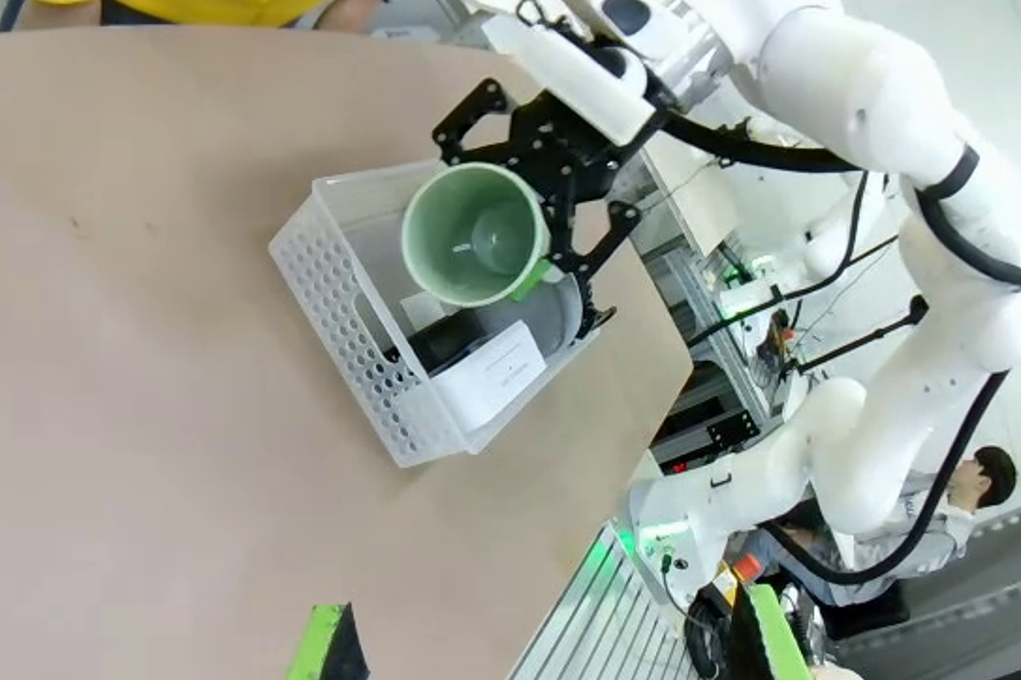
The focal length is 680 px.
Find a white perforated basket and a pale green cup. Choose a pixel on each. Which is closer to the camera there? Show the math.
White perforated basket: at (335, 252), depth ≈ 43.7 cm
Pale green cup: at (474, 233), depth ≈ 48.3 cm
Comparison: 43.7 < 48.3
Answer: white perforated basket
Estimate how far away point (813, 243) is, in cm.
171.0
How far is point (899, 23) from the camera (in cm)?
193.0
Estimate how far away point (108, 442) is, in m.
0.330
